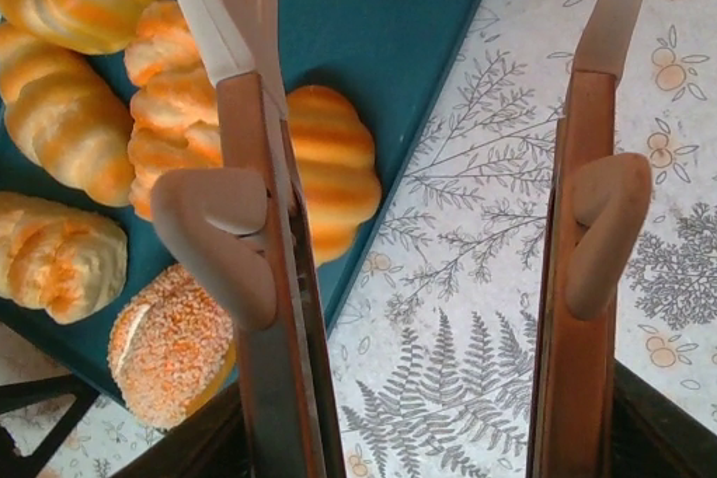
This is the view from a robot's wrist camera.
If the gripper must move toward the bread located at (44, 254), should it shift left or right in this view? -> Left
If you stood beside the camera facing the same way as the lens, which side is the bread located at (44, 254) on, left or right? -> Left
